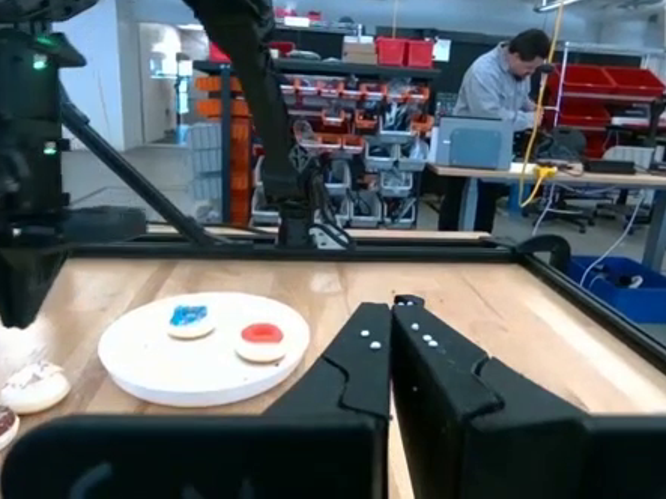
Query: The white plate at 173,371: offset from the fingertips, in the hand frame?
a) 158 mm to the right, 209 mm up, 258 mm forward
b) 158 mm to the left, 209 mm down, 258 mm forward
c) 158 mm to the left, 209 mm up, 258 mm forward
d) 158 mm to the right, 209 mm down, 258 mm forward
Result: b
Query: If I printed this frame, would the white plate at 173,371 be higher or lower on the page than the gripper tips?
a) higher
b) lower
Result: b
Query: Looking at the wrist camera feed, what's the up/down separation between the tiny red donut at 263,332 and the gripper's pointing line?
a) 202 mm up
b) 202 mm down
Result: b
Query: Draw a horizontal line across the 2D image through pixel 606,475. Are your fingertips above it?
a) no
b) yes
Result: b
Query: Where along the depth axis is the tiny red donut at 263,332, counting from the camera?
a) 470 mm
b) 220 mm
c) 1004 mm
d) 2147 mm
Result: a
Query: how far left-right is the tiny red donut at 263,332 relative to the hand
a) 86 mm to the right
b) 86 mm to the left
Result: b
